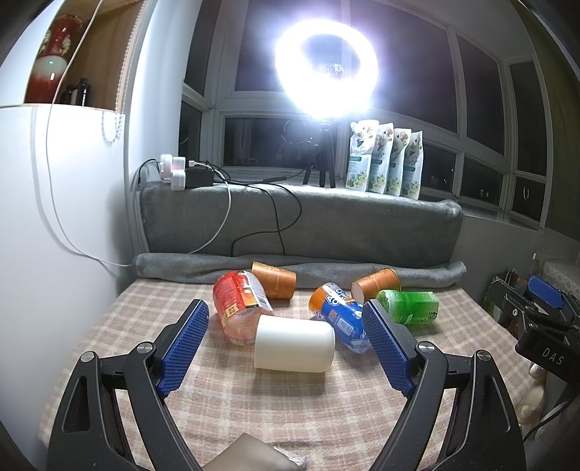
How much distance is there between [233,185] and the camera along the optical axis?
47.0 centimetres

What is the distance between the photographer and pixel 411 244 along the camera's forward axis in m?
0.51

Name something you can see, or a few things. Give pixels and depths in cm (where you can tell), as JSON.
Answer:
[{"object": "green bottle", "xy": [408, 306], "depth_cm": 33.3}, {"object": "white cup", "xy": [293, 344], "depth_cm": 24.5}, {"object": "grey rolled blanket", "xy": [435, 274], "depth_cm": 46.9}, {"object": "white wall", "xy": [53, 236]}, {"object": "red-labelled bottle", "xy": [240, 303], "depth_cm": 29.2}, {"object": "blue-labelled bottle", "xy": [340, 317], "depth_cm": 31.3}]

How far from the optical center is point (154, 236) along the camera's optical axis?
1.574 feet

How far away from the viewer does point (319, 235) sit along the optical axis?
49.2cm

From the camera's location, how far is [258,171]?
122.9cm

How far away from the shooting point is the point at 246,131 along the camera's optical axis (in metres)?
1.17

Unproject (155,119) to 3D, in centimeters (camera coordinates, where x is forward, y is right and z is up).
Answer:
(51.1, -39.6, 35.0)

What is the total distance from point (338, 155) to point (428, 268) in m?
0.86

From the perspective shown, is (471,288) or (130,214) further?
(471,288)

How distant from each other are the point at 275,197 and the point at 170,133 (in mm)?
488

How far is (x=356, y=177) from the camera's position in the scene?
0.64 metres

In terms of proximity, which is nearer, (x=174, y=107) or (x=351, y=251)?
(x=351, y=251)

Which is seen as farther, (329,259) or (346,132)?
(346,132)

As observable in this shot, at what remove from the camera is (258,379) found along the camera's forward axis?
0.25m

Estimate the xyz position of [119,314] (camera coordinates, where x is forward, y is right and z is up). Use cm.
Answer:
(31.1, -32.2, -14.6)

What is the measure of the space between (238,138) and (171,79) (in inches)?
25.86

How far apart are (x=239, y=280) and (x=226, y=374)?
143 millimetres
